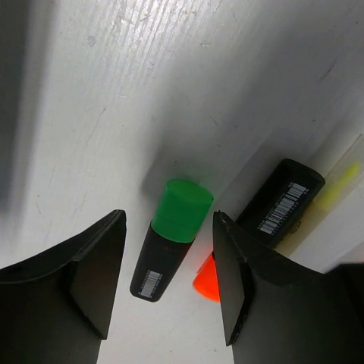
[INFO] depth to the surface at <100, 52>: 13.2 centimeters
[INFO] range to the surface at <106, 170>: 16.7 centimeters
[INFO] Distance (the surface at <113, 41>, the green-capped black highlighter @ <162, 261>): 12.3 centimeters
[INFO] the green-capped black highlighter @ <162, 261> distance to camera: 18.2 centimeters
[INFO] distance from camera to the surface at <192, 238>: 17.1 centimeters
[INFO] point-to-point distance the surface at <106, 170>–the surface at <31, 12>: 8.1 centimeters
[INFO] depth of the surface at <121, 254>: 14.4 centimeters
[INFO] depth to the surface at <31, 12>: 12.7 centimeters
